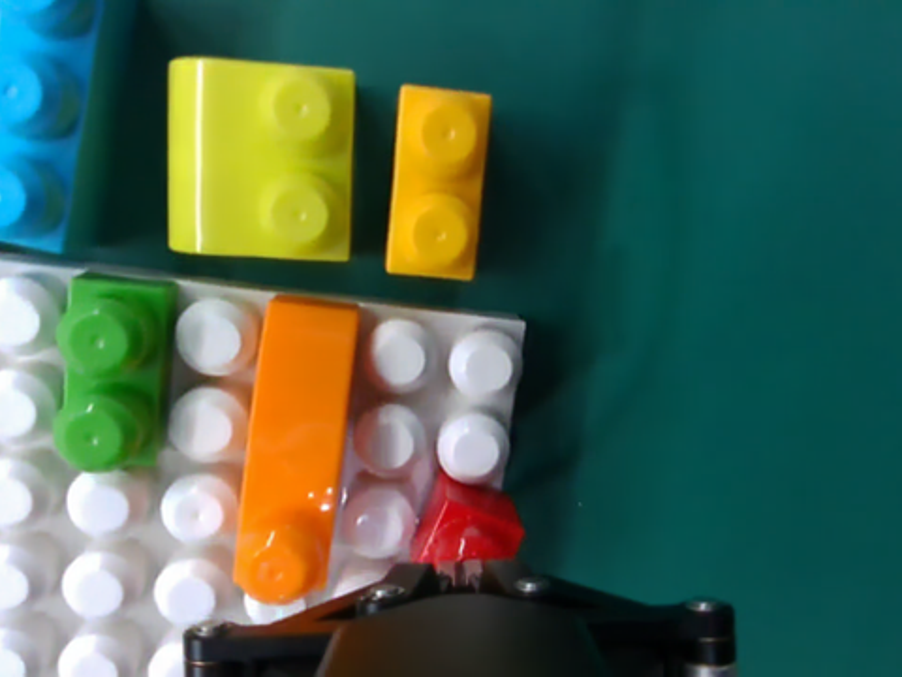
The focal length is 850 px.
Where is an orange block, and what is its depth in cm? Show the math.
Pixel: (295, 446)
Endpoints: (276, 602), (314, 300)
Size in pixels = √((314 - 276)² + (602 - 300)²) = 304 px
True size ≈ 10.2 cm
Distance = focal length · true size / size in pixels = 850 · 10.2 / 304 = 28.5 cm
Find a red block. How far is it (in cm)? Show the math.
Pixel: (468, 523)
Endpoints: (422, 515), (519, 547)
Size in pixels = √((519 - 422)² + (547 - 515)²) = 102 px
True size ≈ 3.7 cm
Distance = focal length · true size / size in pixels = 850 · 3.7 / 102 = 30.8 cm
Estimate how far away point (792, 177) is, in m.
0.353
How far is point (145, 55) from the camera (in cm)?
31.5
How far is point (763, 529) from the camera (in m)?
0.381
